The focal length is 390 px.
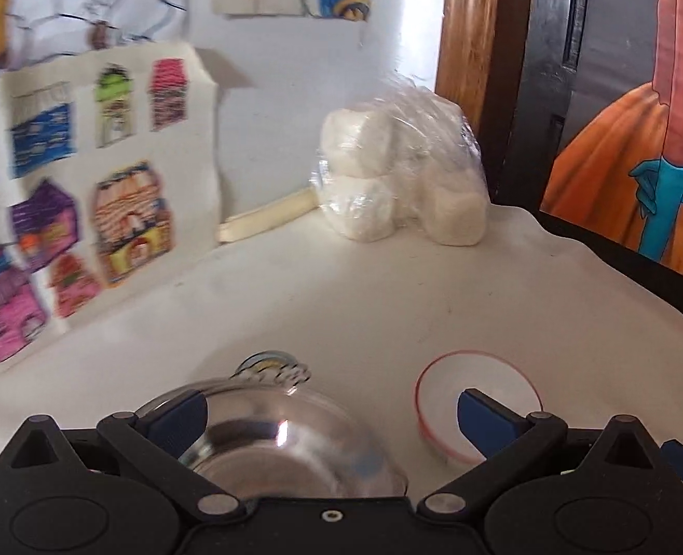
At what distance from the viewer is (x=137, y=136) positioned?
0.919 ft

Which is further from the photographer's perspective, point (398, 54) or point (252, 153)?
point (398, 54)

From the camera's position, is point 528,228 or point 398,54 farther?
point 398,54

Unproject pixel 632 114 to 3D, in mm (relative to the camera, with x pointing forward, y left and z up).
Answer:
(533, -551, 316)

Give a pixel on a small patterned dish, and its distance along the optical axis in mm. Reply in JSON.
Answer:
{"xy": [274, 365], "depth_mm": 284}

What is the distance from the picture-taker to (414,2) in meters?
0.467

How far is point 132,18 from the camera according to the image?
0.221 meters

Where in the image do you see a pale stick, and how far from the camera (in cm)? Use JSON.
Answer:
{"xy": [266, 219], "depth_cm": 41.5}

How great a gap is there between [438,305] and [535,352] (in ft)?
0.330

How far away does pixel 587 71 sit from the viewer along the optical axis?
1.771 feet

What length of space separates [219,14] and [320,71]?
163 mm

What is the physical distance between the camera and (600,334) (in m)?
0.332

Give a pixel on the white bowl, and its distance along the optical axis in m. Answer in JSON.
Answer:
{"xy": [440, 391], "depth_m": 0.242}

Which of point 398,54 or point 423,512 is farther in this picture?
point 398,54

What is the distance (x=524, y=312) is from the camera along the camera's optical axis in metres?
0.352

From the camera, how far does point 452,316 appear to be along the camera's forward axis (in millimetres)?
342

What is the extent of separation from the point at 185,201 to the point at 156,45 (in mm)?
155

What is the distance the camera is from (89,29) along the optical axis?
198mm

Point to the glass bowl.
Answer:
(287, 445)

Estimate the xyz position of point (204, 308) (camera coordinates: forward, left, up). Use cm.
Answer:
(32.3, 11.9, -2.6)

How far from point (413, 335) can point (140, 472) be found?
27.8cm
